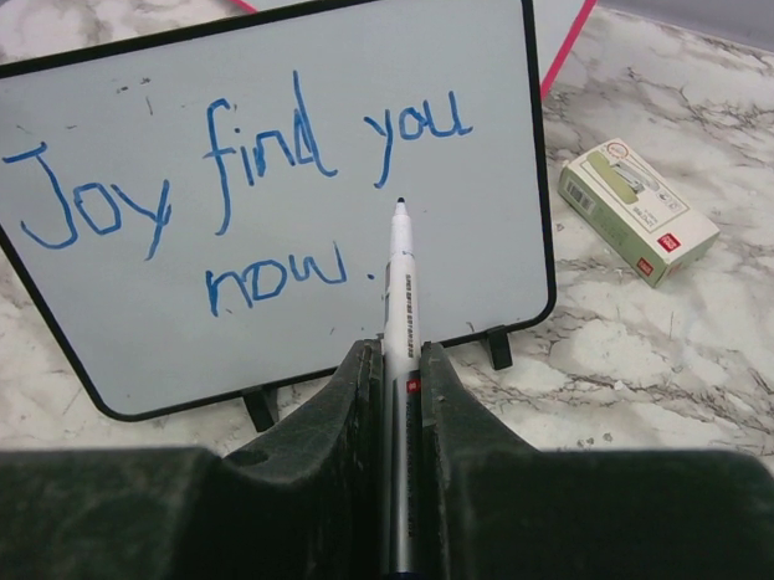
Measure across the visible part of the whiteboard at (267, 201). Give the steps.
Real size: about 29.5 cm
Edges: (8, 255), (541, 145)
Size in the image = sqrt((541 - 8)^2 + (255 - 145)^2) = 544 px
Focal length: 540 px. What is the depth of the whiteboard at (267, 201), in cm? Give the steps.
Depth = focal length * real size / size in the image = 540 * 29.5 / 544 = 29.3 cm
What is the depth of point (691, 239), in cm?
38.3
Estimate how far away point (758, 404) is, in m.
0.359
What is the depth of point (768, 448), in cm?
34.6
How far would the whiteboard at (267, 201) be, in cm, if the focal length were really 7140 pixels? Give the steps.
Depth = focal length * real size / size in the image = 7140 * 29.5 / 544 = 387.2 cm
